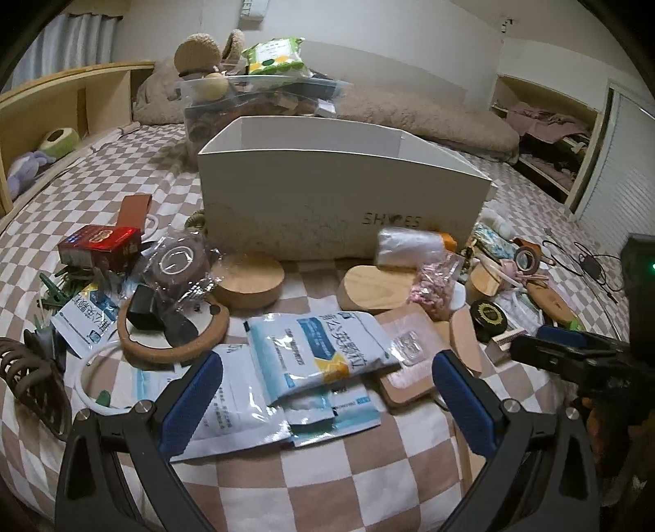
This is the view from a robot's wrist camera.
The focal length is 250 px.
Q1. How far away from the viewer does the white shoe box at column 344, row 205 sit?
A1. 22.7 centimeters.

Q2. what is distance of pixel column 477, row 152 to the camera
A2. 99.7 centimeters.

Q3. If you measured straight from pixel column 284, row 71 to the white shoe box at column 344, row 205 with a ruler, what would you get?
A3. 35.8 centimeters.

Q4. Kindly provide the distance between pixel column 164, row 318 and pixel column 477, row 152.
A4. 141.1 centimeters.

Q5. From the camera, how far is pixel column 238, row 366?
A5. 15.0 centimeters.

Q6. If you measured from the camera, would pixel column 164, row 318 or pixel column 284, row 71 be closer?
A6. Pixel column 164, row 318.

Q7. Report the point-to-point distance between pixel column 363, row 393 and pixel column 475, row 197.
A7. 24.3 centimeters.

